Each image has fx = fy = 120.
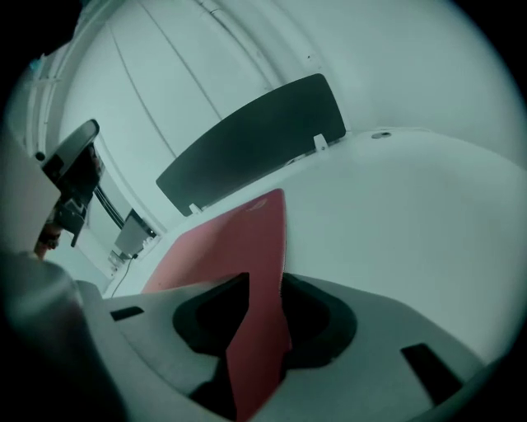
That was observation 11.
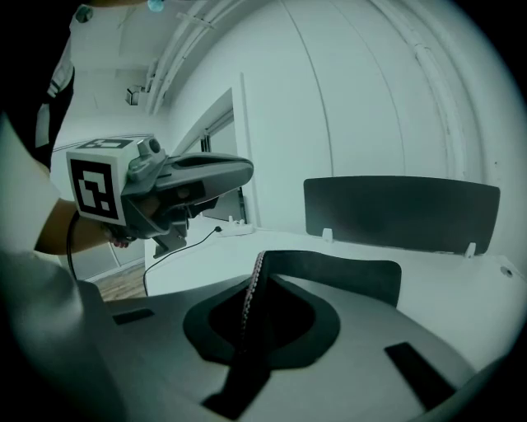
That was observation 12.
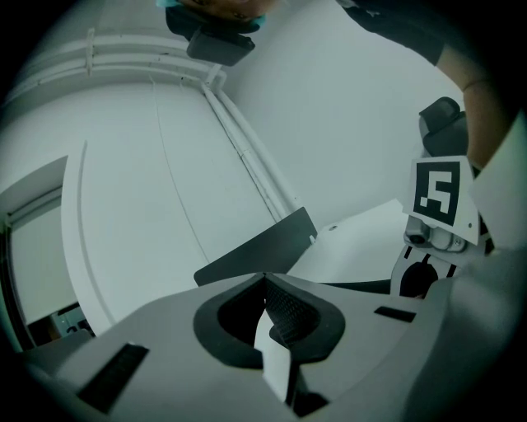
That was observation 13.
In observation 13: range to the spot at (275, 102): 95.5cm
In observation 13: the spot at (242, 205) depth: 73.1cm
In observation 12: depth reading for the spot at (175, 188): 10.5cm
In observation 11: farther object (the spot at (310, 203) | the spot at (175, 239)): the spot at (175, 239)
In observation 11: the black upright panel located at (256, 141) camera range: 38.7cm
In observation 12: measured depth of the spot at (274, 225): 76.4cm
